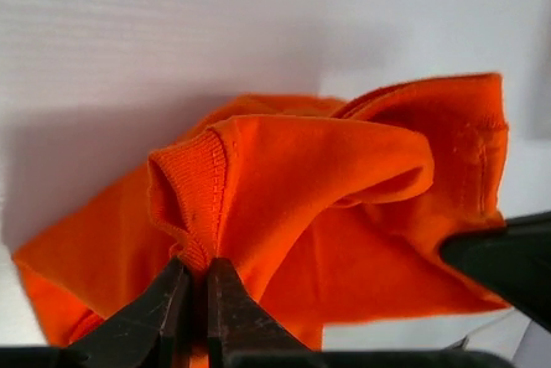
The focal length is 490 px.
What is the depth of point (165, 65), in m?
0.235
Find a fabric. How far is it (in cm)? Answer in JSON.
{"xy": [331, 198], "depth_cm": 16.3}
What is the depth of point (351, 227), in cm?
23.1
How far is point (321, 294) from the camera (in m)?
0.224
